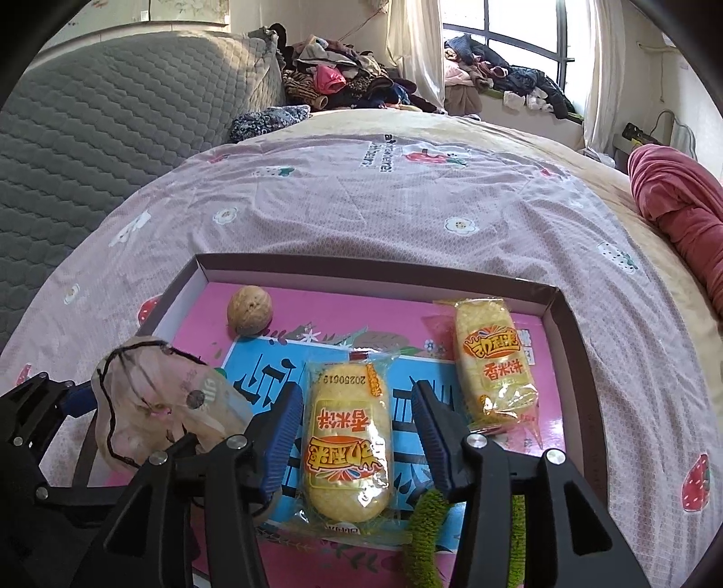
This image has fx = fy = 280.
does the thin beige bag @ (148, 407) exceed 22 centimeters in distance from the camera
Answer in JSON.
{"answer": false}
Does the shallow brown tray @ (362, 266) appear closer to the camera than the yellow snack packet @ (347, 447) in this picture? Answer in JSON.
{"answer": false}
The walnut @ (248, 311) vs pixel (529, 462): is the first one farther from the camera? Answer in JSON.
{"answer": true}
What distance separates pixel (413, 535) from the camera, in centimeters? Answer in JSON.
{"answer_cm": 9.2}
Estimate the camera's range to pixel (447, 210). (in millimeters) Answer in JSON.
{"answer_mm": 282}
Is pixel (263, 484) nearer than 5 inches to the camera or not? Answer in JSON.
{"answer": true}
